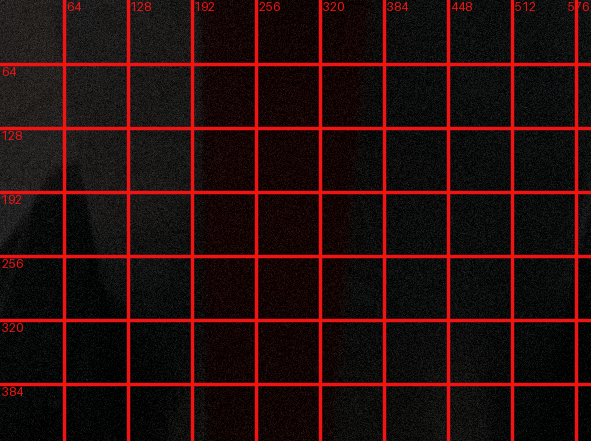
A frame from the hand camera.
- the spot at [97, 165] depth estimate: 2.5 inches
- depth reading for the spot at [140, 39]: 2.3 inches
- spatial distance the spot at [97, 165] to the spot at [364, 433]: 1.2 inches
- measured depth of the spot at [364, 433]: 2.7 inches
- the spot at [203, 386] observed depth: 2.5 inches
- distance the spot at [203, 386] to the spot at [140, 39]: 1.0 inches
